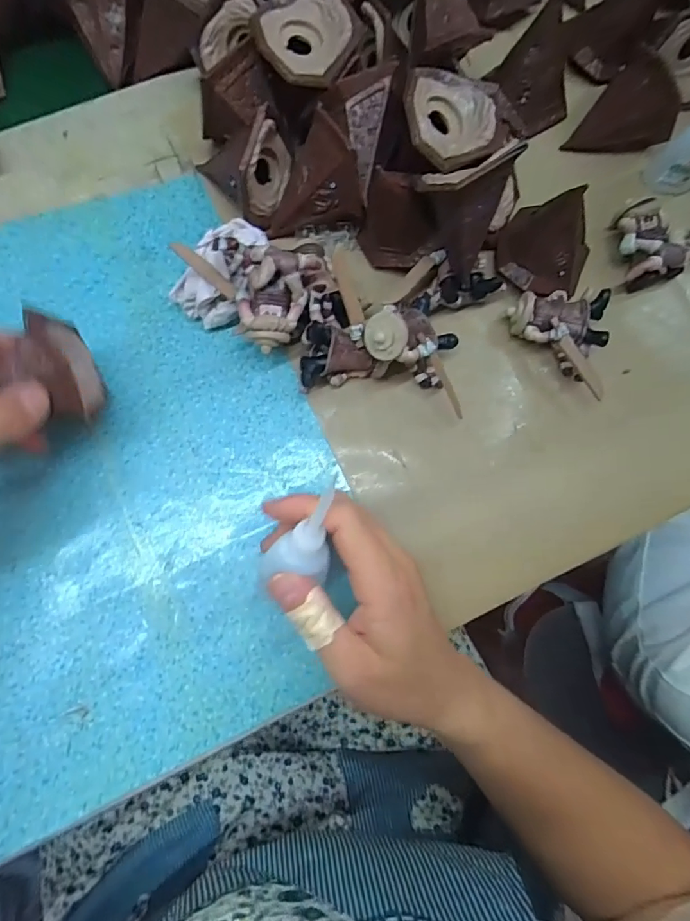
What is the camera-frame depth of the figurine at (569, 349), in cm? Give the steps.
Opposite edges: (600, 291), (600, 400)
Real size across the line of sight ≈ 7.1 cm
Apparent size = 400 − 291 = 109 px
Focal length ≈ 490 px
Distance = focal length × real size ÷ apparent size = 490 × 7.1 ÷ 109 = 31.9 cm
